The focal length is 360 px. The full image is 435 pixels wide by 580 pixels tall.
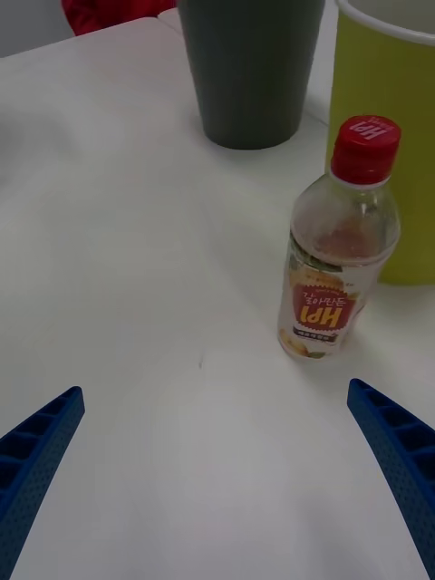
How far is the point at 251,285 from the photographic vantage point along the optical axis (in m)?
0.382

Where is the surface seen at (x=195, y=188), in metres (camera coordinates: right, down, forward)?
(-0.025, -0.141, 0.485)

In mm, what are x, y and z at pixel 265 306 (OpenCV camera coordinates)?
(53, 14, 364)

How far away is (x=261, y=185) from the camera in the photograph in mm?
480

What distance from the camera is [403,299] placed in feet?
1.180

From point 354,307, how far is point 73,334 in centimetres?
25.7

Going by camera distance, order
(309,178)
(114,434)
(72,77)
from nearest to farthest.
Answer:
(114,434) < (309,178) < (72,77)

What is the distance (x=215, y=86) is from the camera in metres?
0.462

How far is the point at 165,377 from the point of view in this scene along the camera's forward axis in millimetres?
318

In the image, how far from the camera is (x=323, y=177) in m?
0.208

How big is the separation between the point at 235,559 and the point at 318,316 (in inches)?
6.94

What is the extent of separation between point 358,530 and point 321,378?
0.114m

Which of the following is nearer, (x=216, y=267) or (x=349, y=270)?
(x=349, y=270)

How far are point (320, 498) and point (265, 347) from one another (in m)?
0.130

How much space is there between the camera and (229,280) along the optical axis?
0.387m

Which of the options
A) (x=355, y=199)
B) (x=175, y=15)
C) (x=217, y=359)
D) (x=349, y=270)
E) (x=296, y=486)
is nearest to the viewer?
(x=355, y=199)

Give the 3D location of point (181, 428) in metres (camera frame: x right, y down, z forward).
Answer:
(-0.026, 0.111, 0.290)

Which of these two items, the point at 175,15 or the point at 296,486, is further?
the point at 175,15

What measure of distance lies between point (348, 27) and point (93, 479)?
1.195 ft

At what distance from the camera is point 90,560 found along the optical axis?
23.7cm

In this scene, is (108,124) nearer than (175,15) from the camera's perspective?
Yes

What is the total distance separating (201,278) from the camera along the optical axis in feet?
1.277

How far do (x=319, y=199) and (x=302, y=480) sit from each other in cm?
20.4
